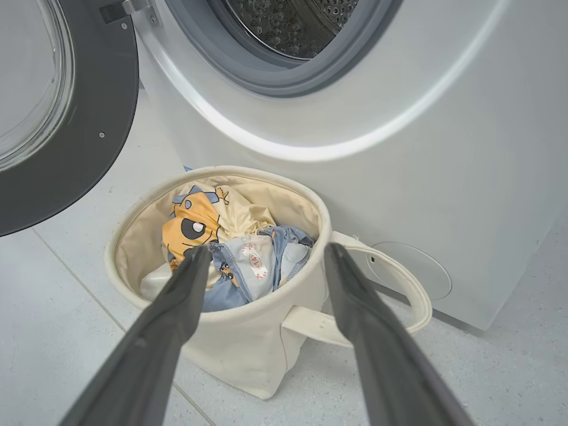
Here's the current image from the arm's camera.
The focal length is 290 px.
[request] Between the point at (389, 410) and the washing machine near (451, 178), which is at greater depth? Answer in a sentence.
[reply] My answer is the washing machine near (451, 178).
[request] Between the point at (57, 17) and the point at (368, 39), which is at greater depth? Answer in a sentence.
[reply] My answer is the point at (57, 17).
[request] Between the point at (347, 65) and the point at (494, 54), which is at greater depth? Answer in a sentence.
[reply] My answer is the point at (347, 65).
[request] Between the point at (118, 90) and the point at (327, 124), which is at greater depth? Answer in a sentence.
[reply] My answer is the point at (118, 90).
